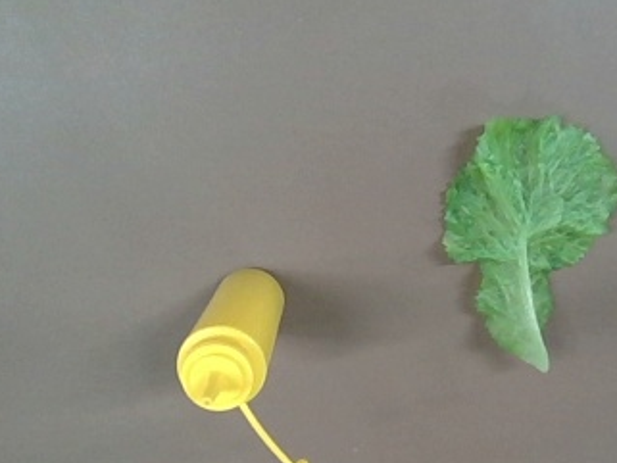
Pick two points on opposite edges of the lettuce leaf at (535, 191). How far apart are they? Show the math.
Actual span: about 14.0 cm
Edges: (482, 314), (565, 124)
Span in pixels = sqrt((565 - 482)^2 + (314 - 124)^2) = 207 px
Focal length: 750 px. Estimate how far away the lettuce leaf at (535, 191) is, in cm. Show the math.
Depth = focal length * actual span / span in pixels = 750 * 14.0 / 207 = 50.7 cm
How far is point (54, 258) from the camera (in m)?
0.510
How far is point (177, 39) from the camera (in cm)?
46.8
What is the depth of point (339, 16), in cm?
46.9
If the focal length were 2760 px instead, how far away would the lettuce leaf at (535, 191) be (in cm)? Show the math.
Depth = focal length * actual span / span in pixels = 2760 * 14.0 / 207 = 186.7 cm
